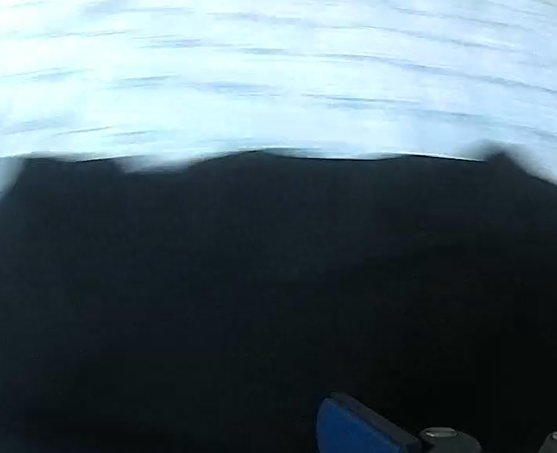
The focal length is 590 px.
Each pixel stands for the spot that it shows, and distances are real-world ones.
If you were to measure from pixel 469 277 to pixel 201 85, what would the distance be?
0.717 ft

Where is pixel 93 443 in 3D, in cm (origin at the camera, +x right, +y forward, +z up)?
(-6.4, 18.9, -7.7)

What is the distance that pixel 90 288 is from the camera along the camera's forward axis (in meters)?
0.240

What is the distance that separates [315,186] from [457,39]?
286mm

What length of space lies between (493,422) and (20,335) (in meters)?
0.196

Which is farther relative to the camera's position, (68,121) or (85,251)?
(68,121)

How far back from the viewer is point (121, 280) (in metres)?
0.245

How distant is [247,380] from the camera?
216 millimetres

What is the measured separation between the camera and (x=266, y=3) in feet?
1.684

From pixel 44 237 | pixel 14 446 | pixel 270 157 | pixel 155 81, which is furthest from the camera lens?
pixel 155 81

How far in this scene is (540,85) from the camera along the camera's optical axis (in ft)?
1.494

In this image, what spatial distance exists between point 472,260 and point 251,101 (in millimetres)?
179

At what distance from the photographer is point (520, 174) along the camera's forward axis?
34.0 cm

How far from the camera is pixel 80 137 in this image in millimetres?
328

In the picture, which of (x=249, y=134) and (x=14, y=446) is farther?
(x=249, y=134)

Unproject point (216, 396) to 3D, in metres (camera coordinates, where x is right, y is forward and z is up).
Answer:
(-0.022, 0.209, -0.063)

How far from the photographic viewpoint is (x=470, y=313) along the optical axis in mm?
251

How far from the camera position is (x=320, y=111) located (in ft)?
1.232

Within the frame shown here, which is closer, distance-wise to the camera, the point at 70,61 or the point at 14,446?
the point at 14,446

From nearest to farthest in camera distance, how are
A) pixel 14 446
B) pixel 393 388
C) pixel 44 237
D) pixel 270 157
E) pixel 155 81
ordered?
pixel 14 446 → pixel 393 388 → pixel 44 237 → pixel 270 157 → pixel 155 81

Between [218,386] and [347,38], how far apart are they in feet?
1.138

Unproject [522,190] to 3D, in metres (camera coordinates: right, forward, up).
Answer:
(0.146, 0.325, 0.022)

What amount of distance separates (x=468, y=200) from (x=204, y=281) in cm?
15.6
